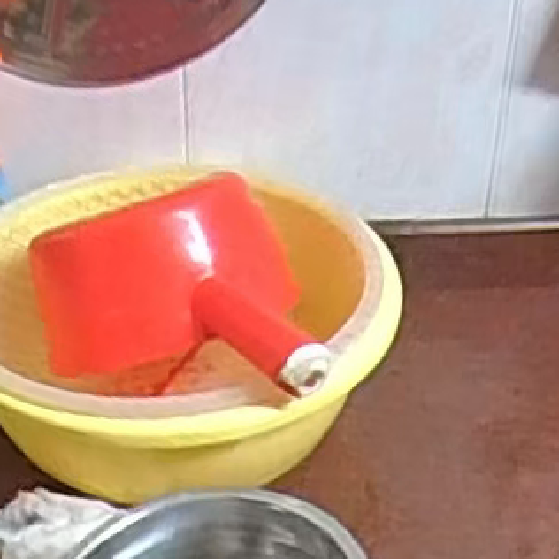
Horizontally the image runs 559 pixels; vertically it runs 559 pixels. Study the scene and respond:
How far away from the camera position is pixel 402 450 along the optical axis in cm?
83.7

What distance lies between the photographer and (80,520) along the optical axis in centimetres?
70.8

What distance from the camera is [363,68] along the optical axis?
0.956 m

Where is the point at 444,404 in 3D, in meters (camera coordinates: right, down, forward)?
(0.128, 0.098, 0.897)

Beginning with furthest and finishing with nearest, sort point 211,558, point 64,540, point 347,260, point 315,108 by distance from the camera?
point 315,108
point 347,260
point 64,540
point 211,558

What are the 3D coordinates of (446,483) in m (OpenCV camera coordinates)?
(0.118, 0.146, 0.812)

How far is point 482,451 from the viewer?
84.6cm

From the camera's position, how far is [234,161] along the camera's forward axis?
1036 mm

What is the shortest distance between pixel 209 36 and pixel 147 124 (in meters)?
0.099

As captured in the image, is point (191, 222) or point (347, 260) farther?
point (347, 260)

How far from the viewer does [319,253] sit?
876mm

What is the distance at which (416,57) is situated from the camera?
0.960 metres

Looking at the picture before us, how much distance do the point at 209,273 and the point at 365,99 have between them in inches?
11.90

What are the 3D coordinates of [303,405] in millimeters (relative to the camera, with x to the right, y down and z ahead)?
(14, 77, 687)

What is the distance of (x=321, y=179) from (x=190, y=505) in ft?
1.725

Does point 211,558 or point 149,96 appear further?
point 149,96

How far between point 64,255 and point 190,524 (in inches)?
9.53

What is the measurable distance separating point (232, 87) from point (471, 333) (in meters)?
0.285

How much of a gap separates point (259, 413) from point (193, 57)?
0.362 m

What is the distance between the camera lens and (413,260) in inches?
39.00

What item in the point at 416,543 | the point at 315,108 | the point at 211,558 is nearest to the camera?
the point at 211,558

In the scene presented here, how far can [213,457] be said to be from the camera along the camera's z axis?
0.704 meters
